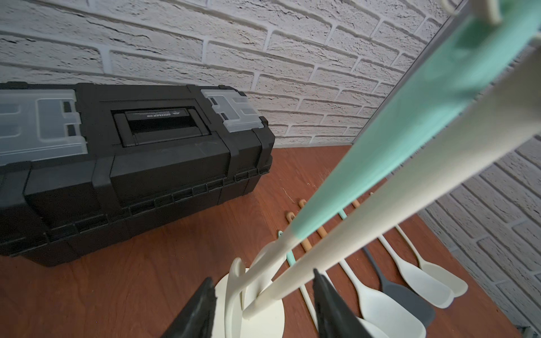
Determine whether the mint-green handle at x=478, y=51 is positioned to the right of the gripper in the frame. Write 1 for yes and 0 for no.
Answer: 1
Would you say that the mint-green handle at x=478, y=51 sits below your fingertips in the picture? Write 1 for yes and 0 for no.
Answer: 0
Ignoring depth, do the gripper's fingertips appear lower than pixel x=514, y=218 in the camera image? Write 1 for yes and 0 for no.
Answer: 1
